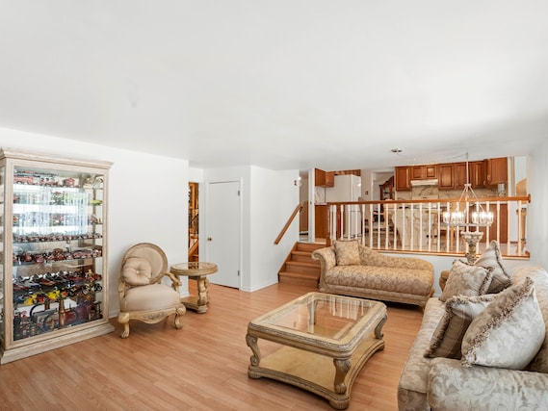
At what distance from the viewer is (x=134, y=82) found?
2037 mm

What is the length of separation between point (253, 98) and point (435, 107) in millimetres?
1518

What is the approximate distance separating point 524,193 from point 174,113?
6.66 metres

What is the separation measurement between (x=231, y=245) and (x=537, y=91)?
461cm

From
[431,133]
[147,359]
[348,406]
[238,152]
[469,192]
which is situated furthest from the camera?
[469,192]

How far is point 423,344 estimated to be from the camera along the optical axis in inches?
83.2

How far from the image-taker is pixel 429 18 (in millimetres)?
1378

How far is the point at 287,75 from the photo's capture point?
76.1 inches

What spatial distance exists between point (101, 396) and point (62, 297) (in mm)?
1532

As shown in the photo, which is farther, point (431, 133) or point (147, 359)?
point (431, 133)

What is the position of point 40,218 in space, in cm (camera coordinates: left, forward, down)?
(247, 326, 14)

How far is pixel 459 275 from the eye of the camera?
2863 mm

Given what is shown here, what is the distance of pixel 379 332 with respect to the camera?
311cm

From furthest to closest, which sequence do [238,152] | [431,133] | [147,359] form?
1. [238,152]
2. [431,133]
3. [147,359]

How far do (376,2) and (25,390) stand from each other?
3.45m

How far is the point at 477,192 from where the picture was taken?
7.63 metres

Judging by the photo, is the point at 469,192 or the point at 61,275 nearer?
the point at 61,275

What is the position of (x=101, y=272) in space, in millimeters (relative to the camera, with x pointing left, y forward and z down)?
(2045, 3642, 799)

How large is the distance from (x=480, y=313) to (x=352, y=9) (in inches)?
65.6

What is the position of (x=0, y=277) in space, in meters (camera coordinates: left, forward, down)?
(2.67, 3.01, 0.71)

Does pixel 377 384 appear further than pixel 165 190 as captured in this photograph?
No

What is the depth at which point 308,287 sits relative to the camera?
567 centimetres

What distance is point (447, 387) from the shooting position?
1421mm
